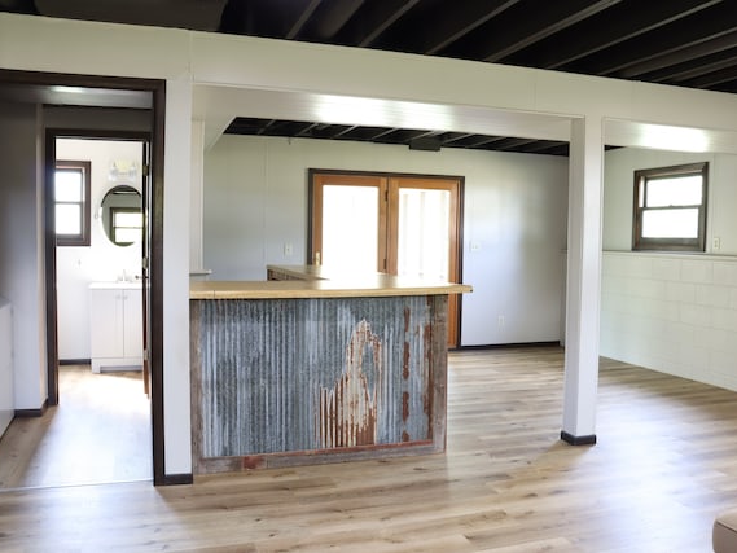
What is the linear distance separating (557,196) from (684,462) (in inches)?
175

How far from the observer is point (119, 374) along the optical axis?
5.81m

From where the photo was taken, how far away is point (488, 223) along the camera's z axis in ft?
24.2

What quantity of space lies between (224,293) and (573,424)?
2311 mm

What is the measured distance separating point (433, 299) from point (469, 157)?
3.88 metres

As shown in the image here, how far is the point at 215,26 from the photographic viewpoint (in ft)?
10.0

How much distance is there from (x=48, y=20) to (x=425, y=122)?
2.32 metres

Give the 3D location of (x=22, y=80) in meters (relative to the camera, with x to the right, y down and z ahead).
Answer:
(-1.60, -0.90, 2.98)

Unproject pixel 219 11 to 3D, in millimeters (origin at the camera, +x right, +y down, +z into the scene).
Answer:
(-660, -1177, 2862)

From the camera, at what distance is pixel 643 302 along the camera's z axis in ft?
21.5

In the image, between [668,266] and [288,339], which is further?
[668,266]

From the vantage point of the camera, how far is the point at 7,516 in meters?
2.85

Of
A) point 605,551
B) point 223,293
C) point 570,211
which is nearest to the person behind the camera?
point 605,551

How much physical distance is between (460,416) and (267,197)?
10.3ft

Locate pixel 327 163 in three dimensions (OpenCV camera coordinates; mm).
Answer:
(-433, -1175, 6750)

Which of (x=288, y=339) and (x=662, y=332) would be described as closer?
(x=288, y=339)

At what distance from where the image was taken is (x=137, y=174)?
6.28m

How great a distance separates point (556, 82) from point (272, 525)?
2963 mm

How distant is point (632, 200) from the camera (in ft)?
22.3

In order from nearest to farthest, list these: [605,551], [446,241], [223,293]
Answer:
[605,551]
[223,293]
[446,241]

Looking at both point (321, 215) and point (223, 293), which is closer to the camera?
point (223, 293)

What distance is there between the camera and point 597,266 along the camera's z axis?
4.03 metres

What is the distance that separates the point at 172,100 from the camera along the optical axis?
3154 millimetres
